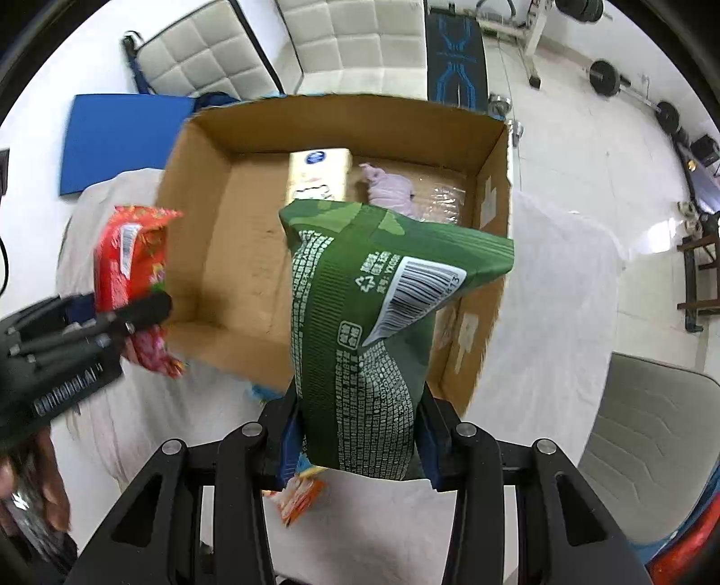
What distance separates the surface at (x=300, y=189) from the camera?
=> About 23.4 cm
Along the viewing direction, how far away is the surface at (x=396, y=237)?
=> About 7.6 cm
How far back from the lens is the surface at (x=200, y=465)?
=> About 6.1 cm
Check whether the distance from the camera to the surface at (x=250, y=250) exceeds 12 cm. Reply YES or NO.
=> YES
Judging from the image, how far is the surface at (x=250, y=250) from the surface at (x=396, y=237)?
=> About 25.2 cm
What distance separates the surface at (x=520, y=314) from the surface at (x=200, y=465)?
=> About 28.9 cm
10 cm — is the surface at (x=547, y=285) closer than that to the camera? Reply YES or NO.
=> NO
